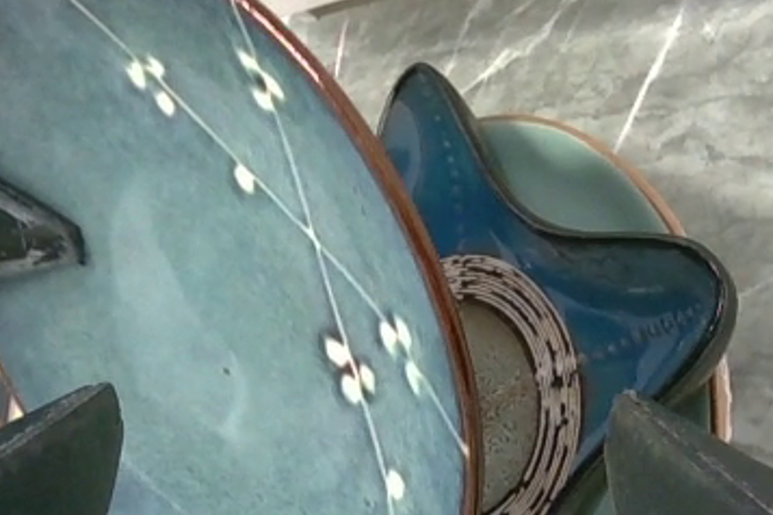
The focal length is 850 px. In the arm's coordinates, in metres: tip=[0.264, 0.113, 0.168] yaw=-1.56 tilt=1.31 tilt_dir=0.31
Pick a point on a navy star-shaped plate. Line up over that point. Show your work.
Navy star-shaped plate: at (587, 351)
Spot straight below the gripper: (469, 426)
Gap right in the picture ≈ -0.028 m, ignoring height (the point only appears right of the landing spot because of the viewpoint)
Gap up in the picture ≈ 0.034 m
Picture right, in the arm's axes = (cos(yaw), sin(yaw)) = (cos(-1.56), sin(-1.56)) = (0.011, -1.000)
Picture up, in the arm's axes = (-sin(yaw), cos(yaw)) = (1.000, 0.011)
Move = gap right × picture right + gap up × picture up = -0.028 × (0.011, -1.000) + 0.034 × (1.000, 0.011) = (0.034, 0.028) m
Target = tip + move = (0.264, 0.113) + (0.034, 0.028) = (0.298, 0.141) m
Length of the move = √(0.034² + 0.028²) = 0.044 m
Already lined up (within 0.02 m)? 0.044 ≥ 0.02, so no
